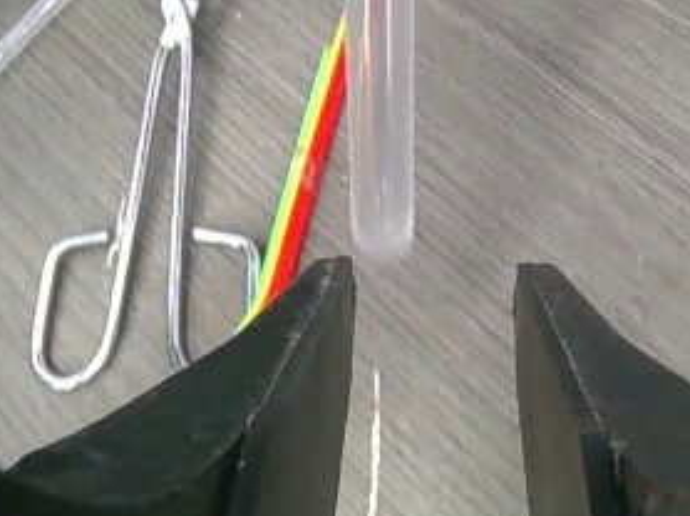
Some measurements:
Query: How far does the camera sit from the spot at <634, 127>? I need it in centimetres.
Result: about 27.2 centimetres
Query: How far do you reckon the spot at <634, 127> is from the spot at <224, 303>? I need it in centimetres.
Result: about 13.2 centimetres
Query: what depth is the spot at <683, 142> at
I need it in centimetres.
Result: about 26.6 centimetres
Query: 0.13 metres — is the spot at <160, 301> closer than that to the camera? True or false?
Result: false
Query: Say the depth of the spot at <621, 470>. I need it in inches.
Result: about 2.7 inches
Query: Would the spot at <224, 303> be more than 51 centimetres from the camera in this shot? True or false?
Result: false
